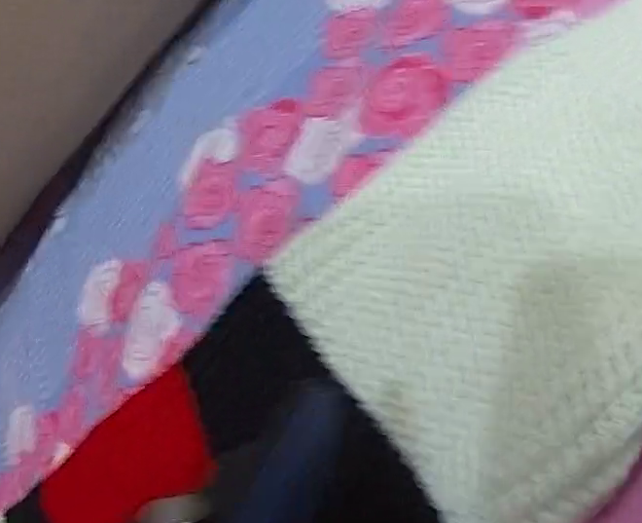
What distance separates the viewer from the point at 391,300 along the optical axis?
141mm

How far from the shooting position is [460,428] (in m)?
0.12

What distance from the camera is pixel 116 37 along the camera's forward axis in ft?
1.08

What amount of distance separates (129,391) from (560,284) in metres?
0.16

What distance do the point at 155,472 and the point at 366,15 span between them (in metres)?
0.17

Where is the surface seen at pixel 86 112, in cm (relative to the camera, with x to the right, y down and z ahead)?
(-15.5, -8.9, 35.4)

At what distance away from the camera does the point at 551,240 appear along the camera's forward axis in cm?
12.0

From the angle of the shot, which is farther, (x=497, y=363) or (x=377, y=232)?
(x=377, y=232)

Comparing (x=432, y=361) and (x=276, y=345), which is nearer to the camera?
(x=432, y=361)

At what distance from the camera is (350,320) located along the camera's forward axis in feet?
0.48

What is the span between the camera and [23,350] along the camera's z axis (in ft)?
1.00

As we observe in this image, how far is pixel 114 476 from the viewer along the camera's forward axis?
0.613 ft

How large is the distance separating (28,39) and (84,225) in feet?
0.37

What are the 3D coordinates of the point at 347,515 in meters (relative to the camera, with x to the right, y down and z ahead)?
(0.003, 0.056, 0.125)

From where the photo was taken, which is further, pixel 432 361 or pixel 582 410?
pixel 432 361

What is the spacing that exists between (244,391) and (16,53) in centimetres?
26.2

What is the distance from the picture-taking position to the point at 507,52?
0.16m

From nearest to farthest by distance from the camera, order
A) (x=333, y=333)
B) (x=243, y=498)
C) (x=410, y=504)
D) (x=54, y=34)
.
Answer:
1. (x=243, y=498)
2. (x=410, y=504)
3. (x=333, y=333)
4. (x=54, y=34)

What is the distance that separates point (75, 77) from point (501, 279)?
310mm

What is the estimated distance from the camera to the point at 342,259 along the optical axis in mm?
157

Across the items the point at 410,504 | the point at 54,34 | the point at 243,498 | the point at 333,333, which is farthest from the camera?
the point at 54,34

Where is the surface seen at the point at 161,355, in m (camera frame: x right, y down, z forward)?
(-0.058, 0.033, 0.207)
